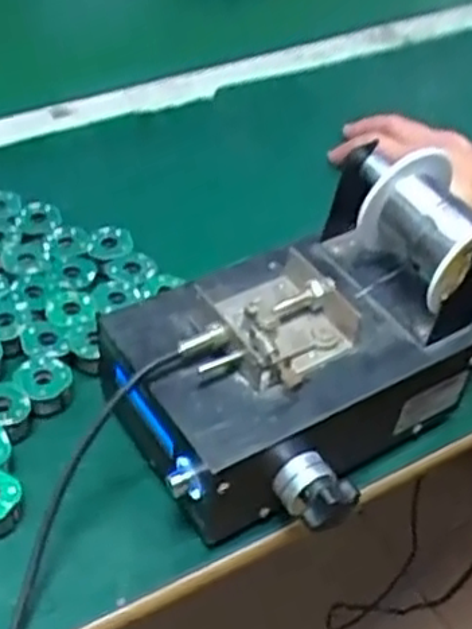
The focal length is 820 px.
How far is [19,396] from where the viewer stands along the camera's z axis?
1.524 feet

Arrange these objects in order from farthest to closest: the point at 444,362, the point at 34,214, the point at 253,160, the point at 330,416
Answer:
1. the point at 253,160
2. the point at 34,214
3. the point at 444,362
4. the point at 330,416

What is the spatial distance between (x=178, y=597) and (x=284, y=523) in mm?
69

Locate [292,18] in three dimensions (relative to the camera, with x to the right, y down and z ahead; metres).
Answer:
(0.090, -0.469, 1.340)

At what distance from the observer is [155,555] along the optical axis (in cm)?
42.1

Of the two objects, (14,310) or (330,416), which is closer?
(330,416)

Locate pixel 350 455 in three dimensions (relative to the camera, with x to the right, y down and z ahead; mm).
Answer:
(63, 78, 449)

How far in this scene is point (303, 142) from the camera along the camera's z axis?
79.6cm

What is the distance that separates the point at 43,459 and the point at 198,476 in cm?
10.5

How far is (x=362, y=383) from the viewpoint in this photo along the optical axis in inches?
16.61

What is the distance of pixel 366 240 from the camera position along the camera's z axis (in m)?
0.47

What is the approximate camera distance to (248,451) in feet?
1.26

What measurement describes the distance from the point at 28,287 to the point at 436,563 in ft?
2.73

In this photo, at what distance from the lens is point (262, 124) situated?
29.76 inches

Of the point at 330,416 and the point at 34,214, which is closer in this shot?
the point at 330,416

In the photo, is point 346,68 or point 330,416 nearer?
point 330,416

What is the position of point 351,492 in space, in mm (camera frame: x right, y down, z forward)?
(56, 86, 391)

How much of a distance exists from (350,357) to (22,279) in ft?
0.75

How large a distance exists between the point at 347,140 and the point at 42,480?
379 millimetres

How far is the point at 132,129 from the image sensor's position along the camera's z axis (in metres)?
0.71

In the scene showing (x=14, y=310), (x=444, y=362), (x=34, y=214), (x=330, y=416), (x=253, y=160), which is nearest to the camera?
(x=330, y=416)

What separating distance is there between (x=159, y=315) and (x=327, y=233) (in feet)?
0.40

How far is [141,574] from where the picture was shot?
1.353 ft
